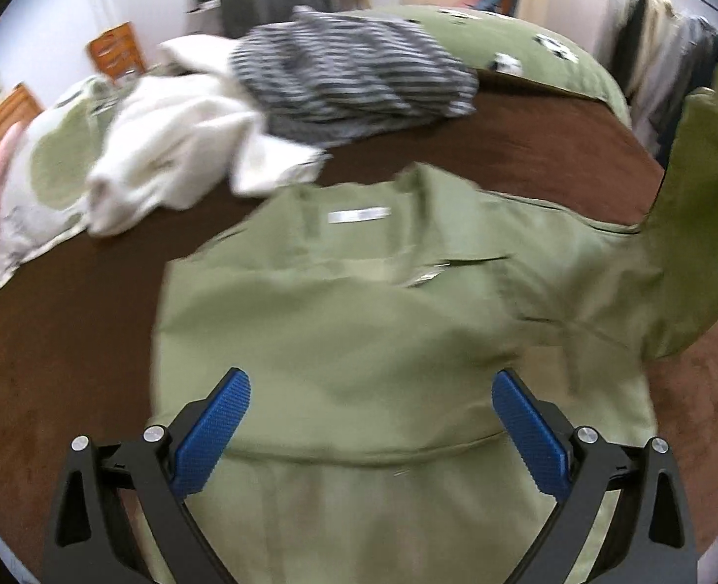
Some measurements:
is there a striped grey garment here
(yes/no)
Yes.

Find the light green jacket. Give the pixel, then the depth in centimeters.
[365, 335], 28.1cm

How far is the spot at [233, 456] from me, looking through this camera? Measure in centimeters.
23.4

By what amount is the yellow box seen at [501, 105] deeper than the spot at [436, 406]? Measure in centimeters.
No yellow box in view.

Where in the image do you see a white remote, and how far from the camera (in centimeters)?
White remote not found.

